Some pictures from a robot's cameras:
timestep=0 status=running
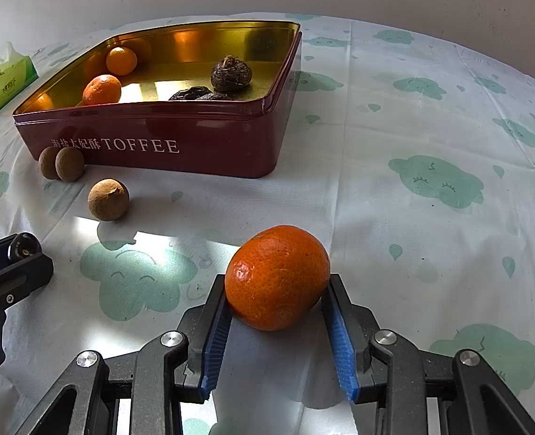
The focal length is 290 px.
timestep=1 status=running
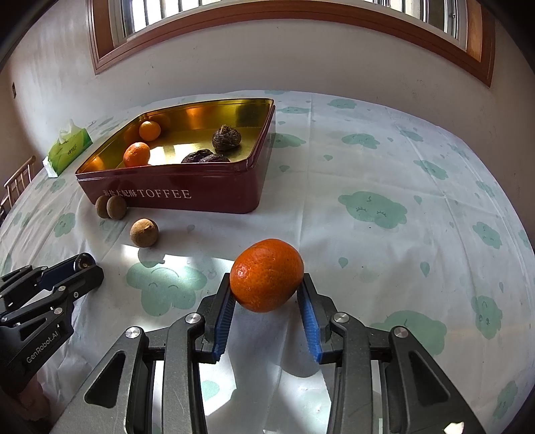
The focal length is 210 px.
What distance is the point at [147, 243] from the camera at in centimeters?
approx. 14.9 cm
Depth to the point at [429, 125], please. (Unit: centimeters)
approx. 34.6 cm
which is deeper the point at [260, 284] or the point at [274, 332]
the point at [274, 332]
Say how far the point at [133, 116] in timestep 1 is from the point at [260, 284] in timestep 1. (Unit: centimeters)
approx. 59.0 cm
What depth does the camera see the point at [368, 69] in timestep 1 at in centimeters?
approx. 39.8 cm
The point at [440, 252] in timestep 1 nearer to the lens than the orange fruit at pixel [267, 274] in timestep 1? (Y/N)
N
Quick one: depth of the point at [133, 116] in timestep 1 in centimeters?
approx. 42.2 cm
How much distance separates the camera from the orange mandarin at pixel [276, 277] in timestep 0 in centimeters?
approx. 9.4 cm
